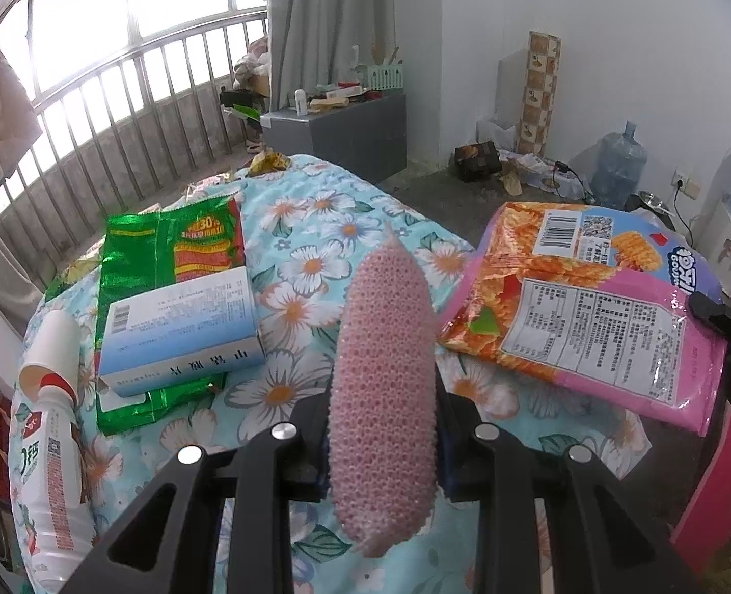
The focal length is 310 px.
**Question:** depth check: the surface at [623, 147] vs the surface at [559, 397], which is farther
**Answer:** The surface at [623, 147] is more distant.

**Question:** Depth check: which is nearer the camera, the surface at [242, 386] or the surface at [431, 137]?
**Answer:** The surface at [242, 386], it seems.

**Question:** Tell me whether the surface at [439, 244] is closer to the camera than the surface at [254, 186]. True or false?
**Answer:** true

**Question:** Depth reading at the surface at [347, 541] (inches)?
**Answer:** 5.1 in, roughly.

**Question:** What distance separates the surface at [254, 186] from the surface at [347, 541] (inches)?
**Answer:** Roughly 16.5 in in a straight line.

